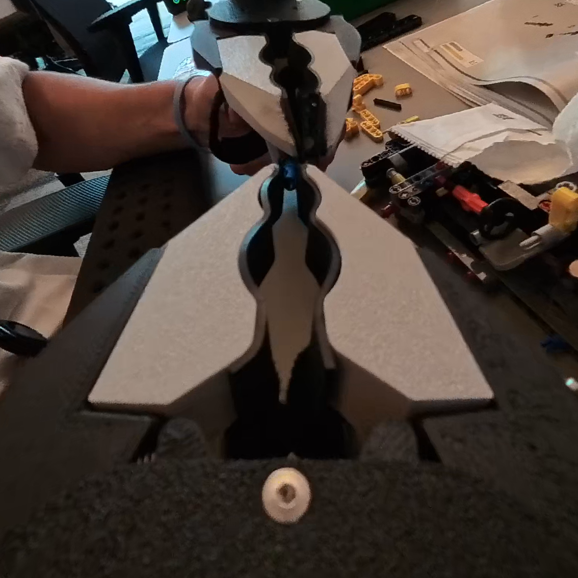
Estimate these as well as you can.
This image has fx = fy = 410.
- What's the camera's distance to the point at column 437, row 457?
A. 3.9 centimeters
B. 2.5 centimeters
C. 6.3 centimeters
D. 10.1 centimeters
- C
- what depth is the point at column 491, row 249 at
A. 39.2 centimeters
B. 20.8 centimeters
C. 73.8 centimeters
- B
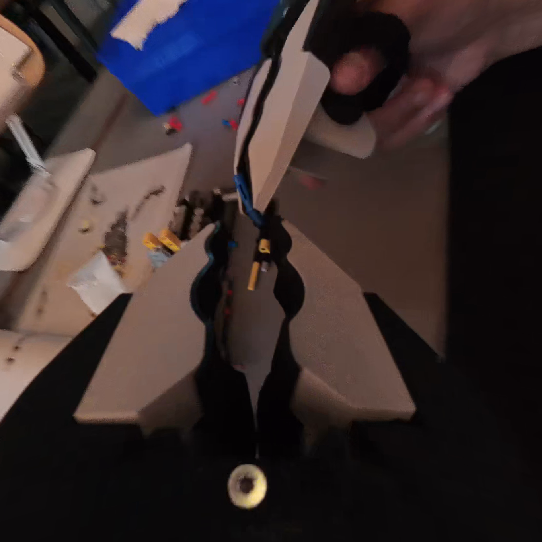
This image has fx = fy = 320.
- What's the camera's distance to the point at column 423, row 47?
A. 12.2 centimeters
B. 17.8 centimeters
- B
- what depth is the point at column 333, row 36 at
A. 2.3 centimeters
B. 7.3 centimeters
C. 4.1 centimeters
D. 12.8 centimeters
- D
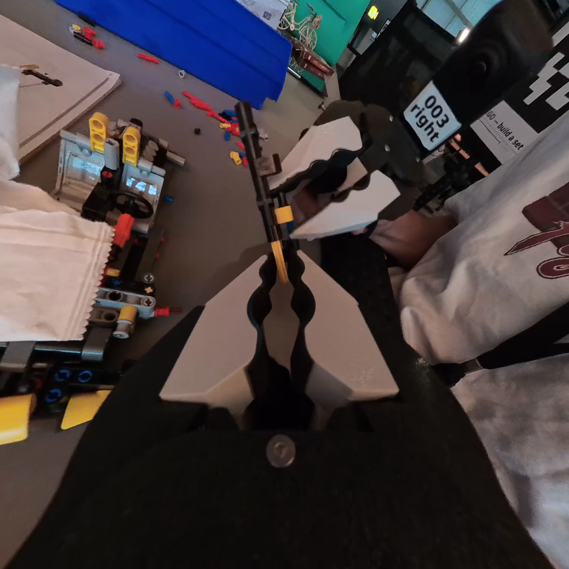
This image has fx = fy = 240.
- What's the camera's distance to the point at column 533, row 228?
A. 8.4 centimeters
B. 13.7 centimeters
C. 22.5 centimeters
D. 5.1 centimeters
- C
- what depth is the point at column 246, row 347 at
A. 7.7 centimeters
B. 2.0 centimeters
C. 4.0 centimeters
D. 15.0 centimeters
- A
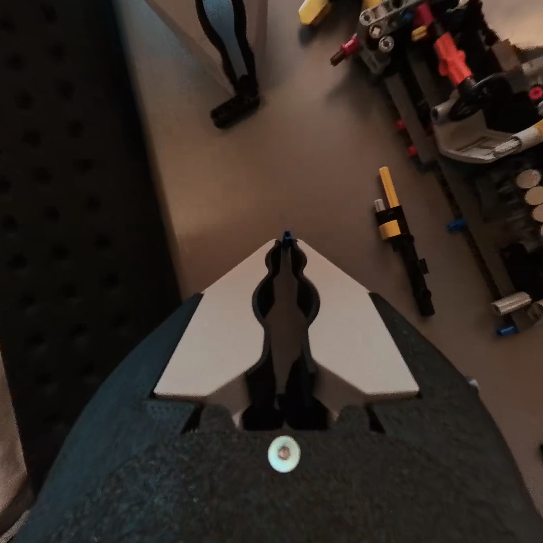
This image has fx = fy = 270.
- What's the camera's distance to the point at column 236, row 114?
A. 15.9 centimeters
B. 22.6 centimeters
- A
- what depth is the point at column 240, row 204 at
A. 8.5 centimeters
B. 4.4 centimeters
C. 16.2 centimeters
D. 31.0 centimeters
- C
